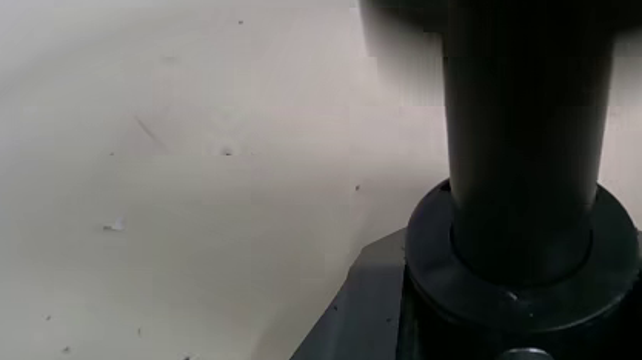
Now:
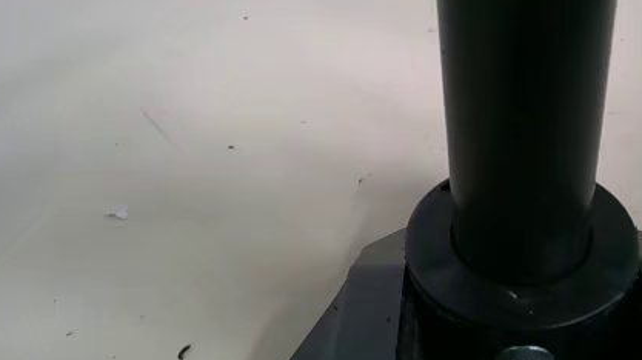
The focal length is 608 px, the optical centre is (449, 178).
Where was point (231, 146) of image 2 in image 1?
[227, 153]
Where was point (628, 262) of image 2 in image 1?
on the gripper
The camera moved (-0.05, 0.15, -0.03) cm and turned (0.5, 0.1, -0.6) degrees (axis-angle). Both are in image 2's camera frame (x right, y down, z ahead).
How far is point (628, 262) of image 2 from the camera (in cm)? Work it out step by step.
In image 1: it moves with the camera, so can't triangulate
Estimated depth ≈ 7.0 cm
